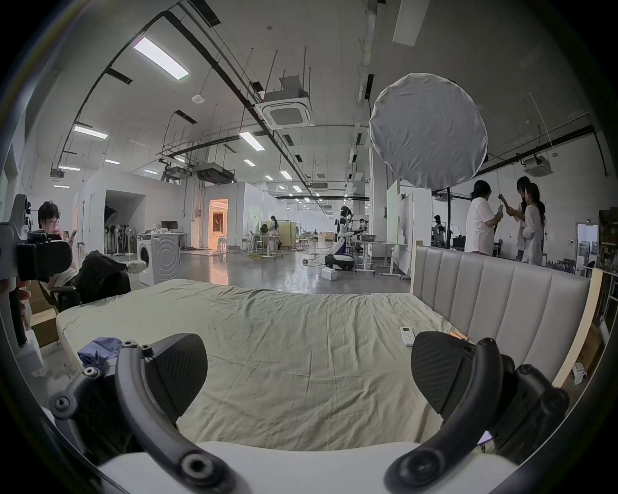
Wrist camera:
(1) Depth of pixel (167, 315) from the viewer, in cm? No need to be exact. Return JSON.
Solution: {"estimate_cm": 68}
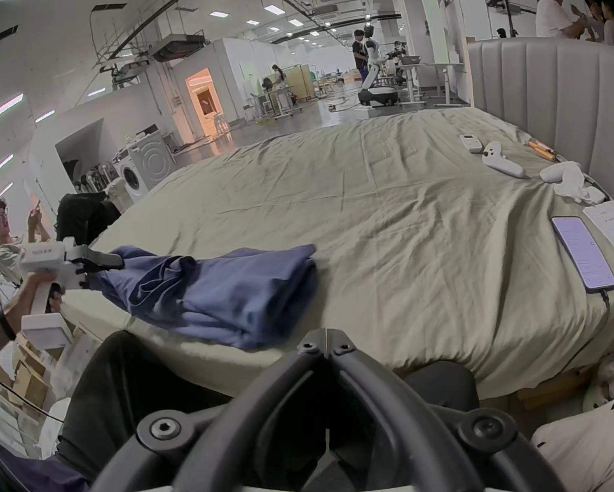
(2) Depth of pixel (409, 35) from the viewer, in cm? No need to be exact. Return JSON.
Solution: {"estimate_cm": 341}
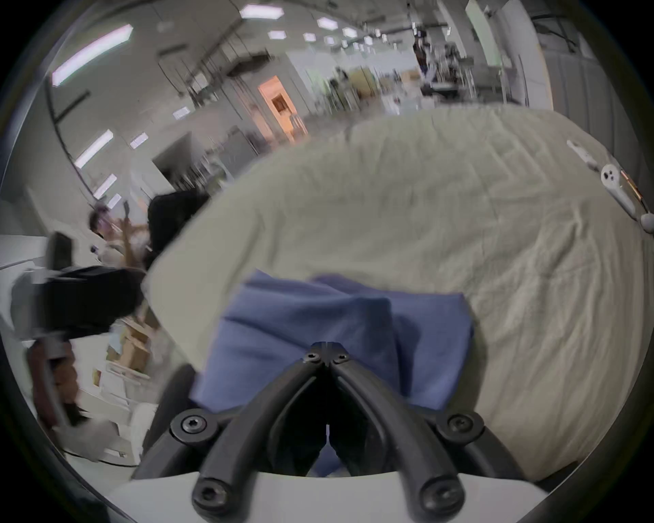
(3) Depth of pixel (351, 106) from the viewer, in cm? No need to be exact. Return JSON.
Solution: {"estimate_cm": 427}
